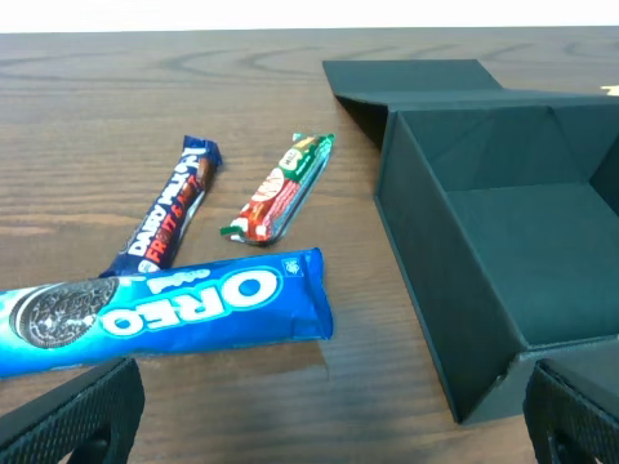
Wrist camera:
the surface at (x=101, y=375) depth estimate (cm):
8.3
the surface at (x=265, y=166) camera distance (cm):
35.5
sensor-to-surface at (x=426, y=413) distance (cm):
21.8
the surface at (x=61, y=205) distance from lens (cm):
31.6
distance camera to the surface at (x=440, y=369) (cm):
23.1
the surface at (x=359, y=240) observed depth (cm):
30.2
